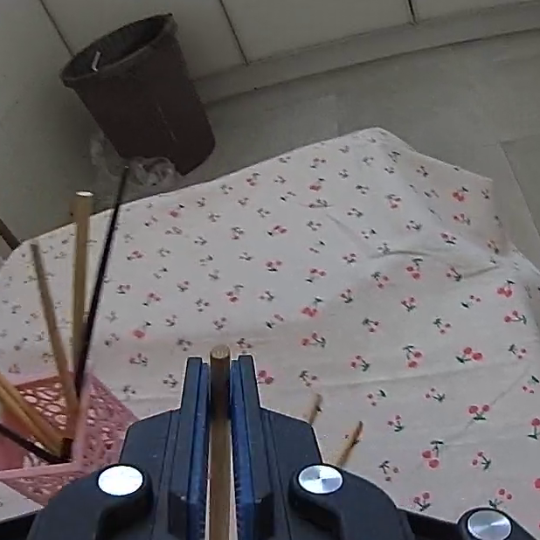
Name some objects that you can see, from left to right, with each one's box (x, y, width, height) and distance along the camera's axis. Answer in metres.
1. brown trash can: [61, 14, 154, 161]; 0.972 m
2. wooden broom stick: [70, 191, 23, 166]; 0.287 m
3. clear plastic bag: [90, 132, 93, 76]; 1.052 m

